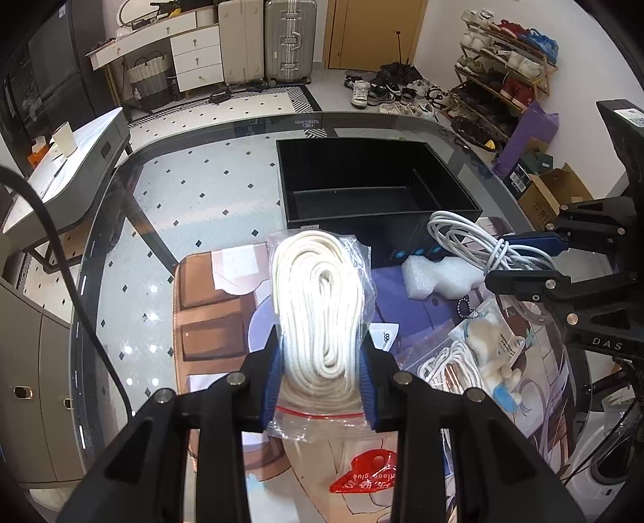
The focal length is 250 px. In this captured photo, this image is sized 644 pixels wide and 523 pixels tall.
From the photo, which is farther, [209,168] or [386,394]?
[209,168]

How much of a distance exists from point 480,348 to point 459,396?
0.498ft

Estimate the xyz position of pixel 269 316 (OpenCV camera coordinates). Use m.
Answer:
(-0.044, 0.042, 0.206)

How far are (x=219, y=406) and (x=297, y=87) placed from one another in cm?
194.4

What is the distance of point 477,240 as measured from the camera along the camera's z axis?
0.142m

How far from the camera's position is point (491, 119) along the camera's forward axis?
1069 mm

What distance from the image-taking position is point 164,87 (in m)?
1.208

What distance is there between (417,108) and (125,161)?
1.552 metres

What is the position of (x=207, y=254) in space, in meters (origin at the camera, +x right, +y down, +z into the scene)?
(-0.114, -0.013, 0.230)

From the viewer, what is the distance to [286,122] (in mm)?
386

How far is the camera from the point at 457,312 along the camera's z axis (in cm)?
22.2

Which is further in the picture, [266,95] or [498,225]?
[266,95]

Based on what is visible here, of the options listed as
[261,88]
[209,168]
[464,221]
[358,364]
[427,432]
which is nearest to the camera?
[427,432]

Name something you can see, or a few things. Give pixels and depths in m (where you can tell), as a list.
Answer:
- black box (378, 181): 0.291 m
- wooden door (374, 31)
- bagged rope (317, 305)

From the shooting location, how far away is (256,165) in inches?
32.02

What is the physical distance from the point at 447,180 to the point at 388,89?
1.713 meters

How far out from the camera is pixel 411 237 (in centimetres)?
20.3

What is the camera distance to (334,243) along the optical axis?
12.8 cm
